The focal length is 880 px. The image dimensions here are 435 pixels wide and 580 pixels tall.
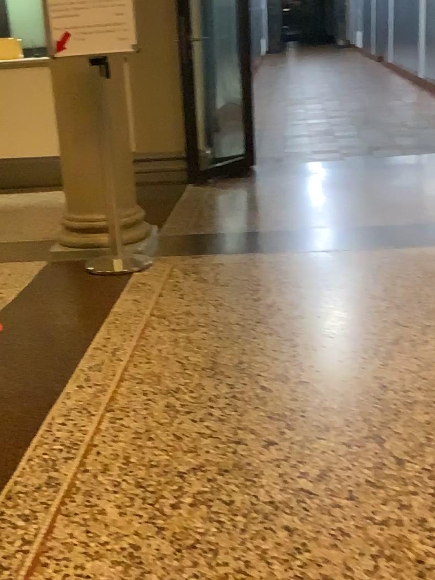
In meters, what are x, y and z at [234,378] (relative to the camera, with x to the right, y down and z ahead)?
(0.06, 0.30, 3.02)

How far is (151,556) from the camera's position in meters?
2.01

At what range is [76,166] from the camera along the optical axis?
4659 mm

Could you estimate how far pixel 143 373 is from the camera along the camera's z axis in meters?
3.10

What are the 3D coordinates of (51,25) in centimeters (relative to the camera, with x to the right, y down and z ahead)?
(-80, -128, 428)

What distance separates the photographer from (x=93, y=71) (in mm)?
4440

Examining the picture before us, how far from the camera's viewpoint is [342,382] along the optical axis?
2.95 metres

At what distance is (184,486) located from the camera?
2.33 m

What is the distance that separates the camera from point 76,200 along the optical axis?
4768 millimetres

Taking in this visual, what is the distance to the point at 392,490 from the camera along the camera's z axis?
7.43ft

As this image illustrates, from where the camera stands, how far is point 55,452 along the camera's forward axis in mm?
2543

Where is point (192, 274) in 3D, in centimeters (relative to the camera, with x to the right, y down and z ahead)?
(-12, -7, 426)
